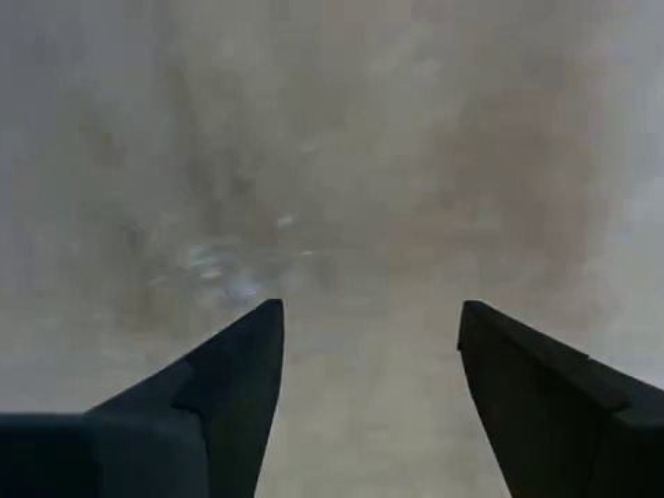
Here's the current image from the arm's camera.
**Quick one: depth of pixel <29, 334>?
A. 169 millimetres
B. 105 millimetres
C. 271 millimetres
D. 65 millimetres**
B

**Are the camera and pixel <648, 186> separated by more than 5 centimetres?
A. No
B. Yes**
B

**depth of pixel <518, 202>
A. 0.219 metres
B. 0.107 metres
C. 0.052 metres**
B

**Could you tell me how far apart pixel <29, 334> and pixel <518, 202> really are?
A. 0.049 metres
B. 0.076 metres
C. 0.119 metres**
C

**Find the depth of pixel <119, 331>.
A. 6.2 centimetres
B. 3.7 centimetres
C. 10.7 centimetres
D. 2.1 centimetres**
C

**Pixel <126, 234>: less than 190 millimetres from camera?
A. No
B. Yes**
B

